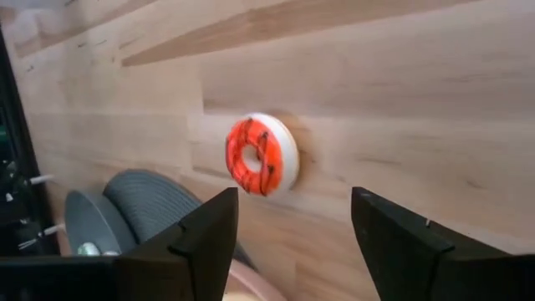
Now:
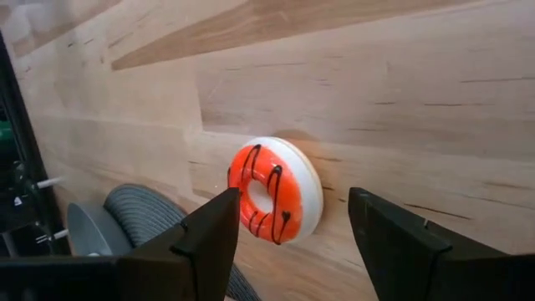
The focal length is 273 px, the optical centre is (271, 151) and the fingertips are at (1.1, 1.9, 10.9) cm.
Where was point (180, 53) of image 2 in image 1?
[187, 52]
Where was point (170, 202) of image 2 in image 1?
[172, 182]
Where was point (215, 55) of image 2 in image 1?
[217, 53]
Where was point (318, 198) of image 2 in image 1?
[295, 157]
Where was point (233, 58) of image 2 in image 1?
[232, 56]
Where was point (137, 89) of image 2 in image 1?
[145, 84]
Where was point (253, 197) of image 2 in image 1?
[245, 159]
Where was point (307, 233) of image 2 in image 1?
[288, 186]
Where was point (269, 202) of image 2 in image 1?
[258, 163]
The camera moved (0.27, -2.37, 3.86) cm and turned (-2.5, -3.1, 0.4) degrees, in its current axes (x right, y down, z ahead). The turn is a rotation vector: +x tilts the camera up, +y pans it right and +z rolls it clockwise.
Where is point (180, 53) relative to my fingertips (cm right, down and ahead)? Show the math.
Same point in image 1: (187, 52)
Lens distortion: small
With the camera's turn undone = (187, 52) rotated by (2.5, 3.1, -0.4) degrees = (201, 40)
Shift in x = 201 - 180 = 21 px
Pixels from centre = 201 - 271 = -70 px
Depth = (focal length * move right - pixels from centre * move ahead) / shift = (273 * 0.27 - (-70) * 3.86) / 21 = (73.71 - (-270.2)) / 21 = 343.91 / 21 = 16.4 cm
Right of the camera = (x - centre x) * depth / focal length = (180 - 271) * 16.4 / 273 = -5.5 cm
Down from the camera = (y - centre y) * depth / focal length = (53 - 151) * 16.4 / 273 = -5.9 cm
From the fingertips = (right, down, depth) - fingertips = (-5.5, -5.9, 16.4) - (1.1, 1.9, 10.9) = (-6.6, -7.8, 5.5) cm
Would closing now pinch that exact spot? no
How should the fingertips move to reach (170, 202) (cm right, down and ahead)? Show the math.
Same point in image 1: (172, 182)
Lens distortion: small
With the camera's turn undone = (172, 182) rotated by (2.5, 3.1, -0.4) degrees = (189, 170)
Shift in y = 170 - 202 = -32 px
Pixels from centre = 170 - 151 = 19 px
Depth = (focal length * move down - pixels from centre * move ahead) / shift = (273 * (-2.37) - 19 * 3.86) / (-32) = (-647.01 - 73.34) / (-32) = -720.35 / (-32) = 22.5 cm
Right of the camera = (x - centre x) * depth / focal length = (170 - 271) * 22.5 / 273 = -8.3 cm
Down from the camera = (y - centre y) * depth / focal length = (202 - 151) * 22.5 / 273 = 4.2 cm
From the fingertips = (right, down, depth) - fingertips = (-8.3, 4.2, 22.5) - (1.1, 1.9, 10.9) = (-9.4, 2.3, 11.6) cm
Would closing now pinch that exact spot? no
